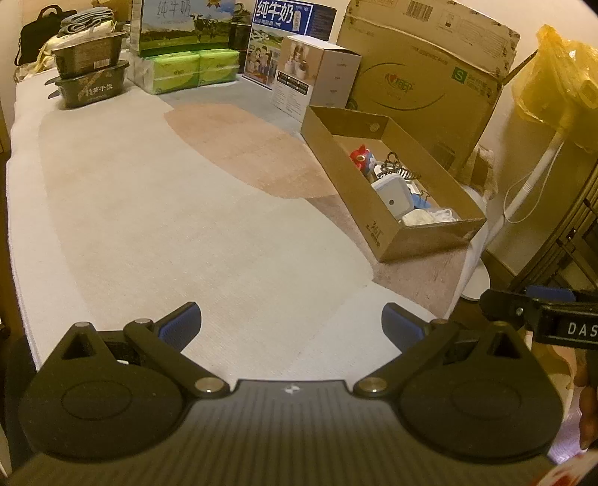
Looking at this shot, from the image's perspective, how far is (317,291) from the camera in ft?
0.98

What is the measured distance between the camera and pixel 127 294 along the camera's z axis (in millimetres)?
243

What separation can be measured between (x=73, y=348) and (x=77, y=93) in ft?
2.33

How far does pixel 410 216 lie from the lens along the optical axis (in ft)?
1.23

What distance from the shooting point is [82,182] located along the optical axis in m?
0.33

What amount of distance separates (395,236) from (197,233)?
0.23 m

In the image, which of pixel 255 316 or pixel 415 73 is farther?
pixel 415 73

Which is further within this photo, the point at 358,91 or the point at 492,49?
the point at 358,91

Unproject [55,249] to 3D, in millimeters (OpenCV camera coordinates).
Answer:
(-286, 15, 247)

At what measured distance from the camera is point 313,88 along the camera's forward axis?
20.73 inches

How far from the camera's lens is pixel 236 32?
68.0cm

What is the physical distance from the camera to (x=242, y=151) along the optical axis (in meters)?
0.46

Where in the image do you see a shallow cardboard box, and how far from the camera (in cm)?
(378, 224), 34.4 cm

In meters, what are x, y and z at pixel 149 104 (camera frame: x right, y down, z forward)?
(-0.327, -0.304, 0.529)

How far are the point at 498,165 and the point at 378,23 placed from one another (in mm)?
812

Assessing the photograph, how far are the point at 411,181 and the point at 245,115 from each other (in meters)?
0.37

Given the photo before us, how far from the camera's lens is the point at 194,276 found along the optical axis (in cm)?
27.9

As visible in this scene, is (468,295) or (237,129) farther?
(468,295)
